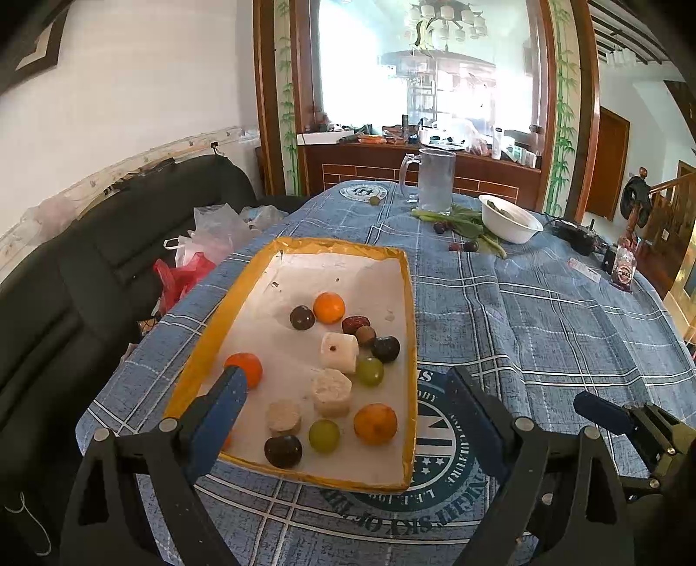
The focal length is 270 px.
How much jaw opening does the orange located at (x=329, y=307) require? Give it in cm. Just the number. 3.4
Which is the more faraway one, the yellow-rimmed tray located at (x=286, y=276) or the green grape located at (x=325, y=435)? yellow-rimmed tray
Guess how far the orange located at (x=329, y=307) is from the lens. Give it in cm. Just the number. 28.8
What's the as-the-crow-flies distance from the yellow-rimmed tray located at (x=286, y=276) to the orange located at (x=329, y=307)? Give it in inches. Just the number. 4.4
